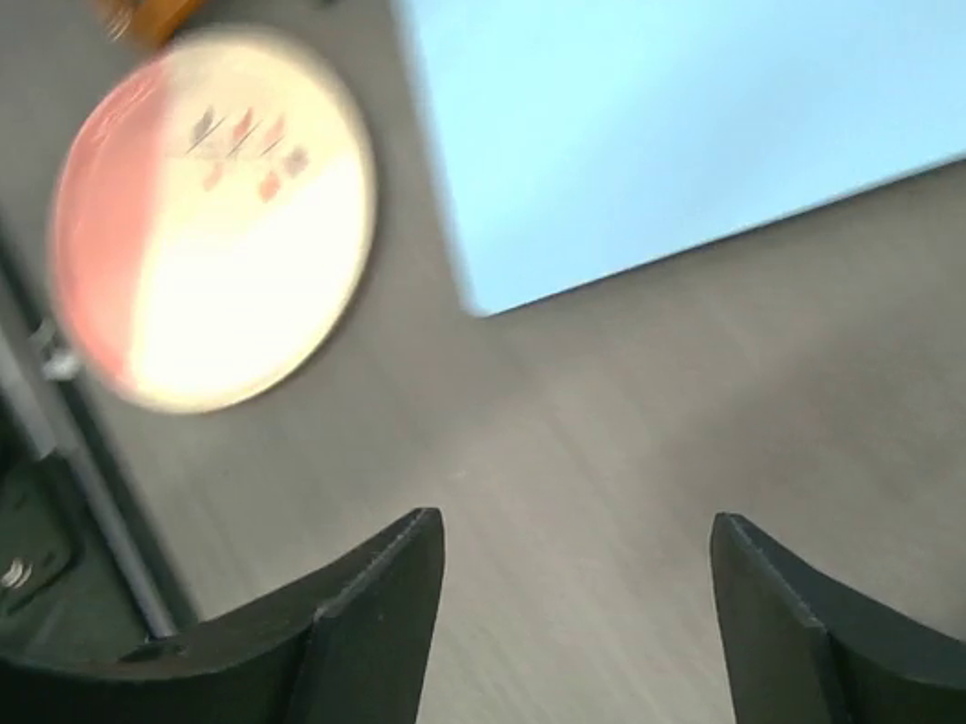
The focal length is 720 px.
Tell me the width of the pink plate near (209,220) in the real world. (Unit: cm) My estimate is 22.3 cm.
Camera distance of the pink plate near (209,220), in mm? It's roughly 413 mm from the lens.
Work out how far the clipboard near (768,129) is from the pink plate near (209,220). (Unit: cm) Around 31.5 cm, point to point.
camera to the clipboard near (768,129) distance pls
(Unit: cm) Looks like 33.0 cm.
